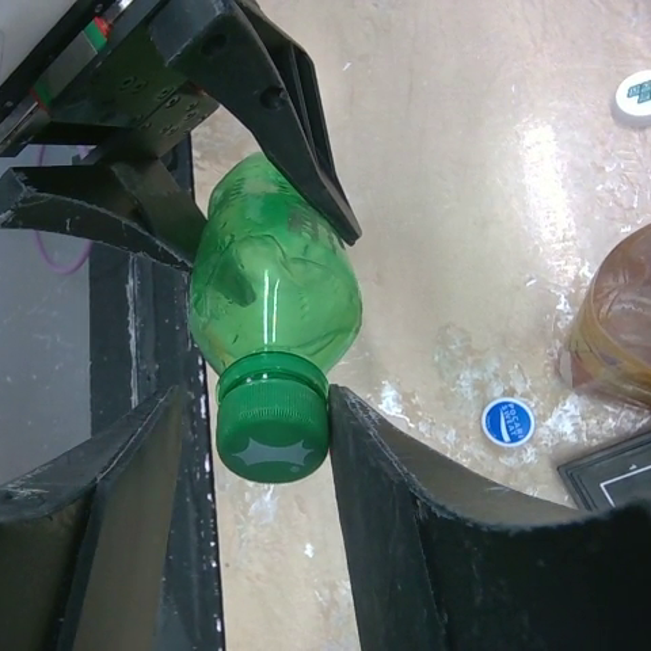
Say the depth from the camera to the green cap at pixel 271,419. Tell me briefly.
Somewhere near 13.3 cm.
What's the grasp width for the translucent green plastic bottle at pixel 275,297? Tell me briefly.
5.6 cm, roughly.
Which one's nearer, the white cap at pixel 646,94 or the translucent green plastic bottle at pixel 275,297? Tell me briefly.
Should be the translucent green plastic bottle.
